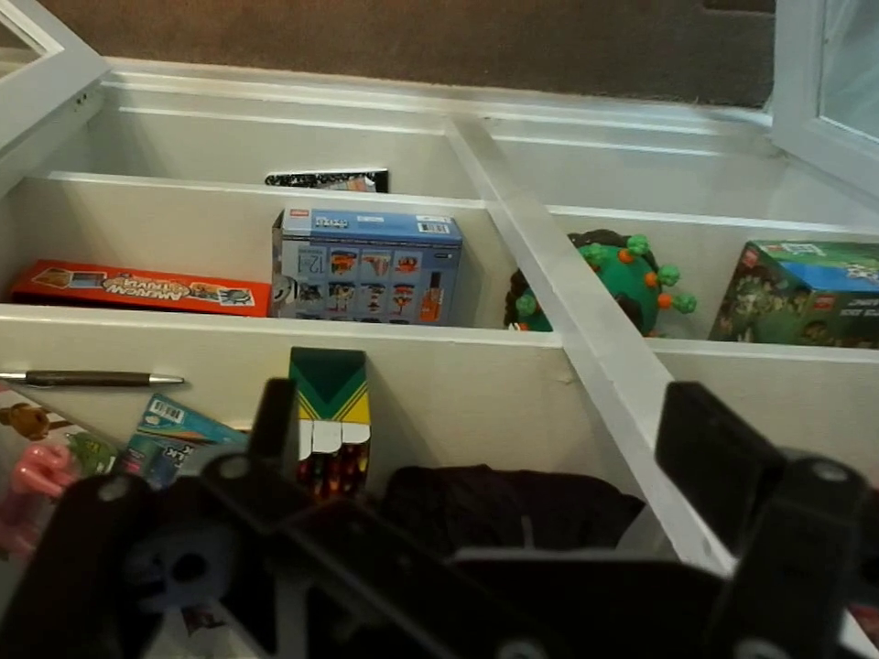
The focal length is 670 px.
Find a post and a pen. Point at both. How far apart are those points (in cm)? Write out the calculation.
Post: at (619, 379), depth ≈ 42.4 cm
Pen: at (94, 379), depth ≈ 49.4 cm
Difference in the image plane ≈ 35.7 cm
Depth difference = 49.4 - 42.4 = 7.0 cm
Straight-line distance = √(difference in the image plane² + depth difference²) = √(35.7² + 7.0²) = 36.4 cm
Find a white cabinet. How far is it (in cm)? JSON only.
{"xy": [191, 133], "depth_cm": 96.9}
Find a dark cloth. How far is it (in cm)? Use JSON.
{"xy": [510, 504], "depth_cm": 53.1}
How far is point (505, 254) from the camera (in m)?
0.770
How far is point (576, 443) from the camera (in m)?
0.557
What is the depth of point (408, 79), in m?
1.043
